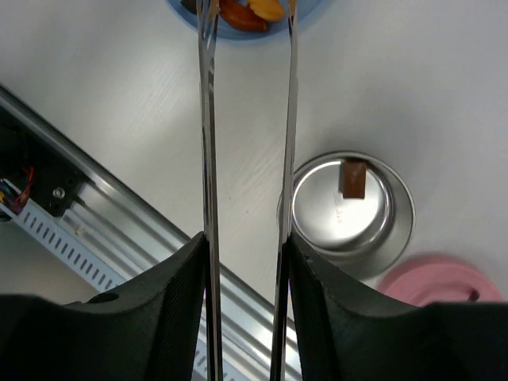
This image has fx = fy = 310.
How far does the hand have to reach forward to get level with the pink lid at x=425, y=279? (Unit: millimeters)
about 53 mm
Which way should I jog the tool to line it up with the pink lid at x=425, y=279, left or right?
right
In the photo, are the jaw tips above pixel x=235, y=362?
yes
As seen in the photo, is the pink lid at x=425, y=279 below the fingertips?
yes
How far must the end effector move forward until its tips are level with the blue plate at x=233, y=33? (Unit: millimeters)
about 247 mm
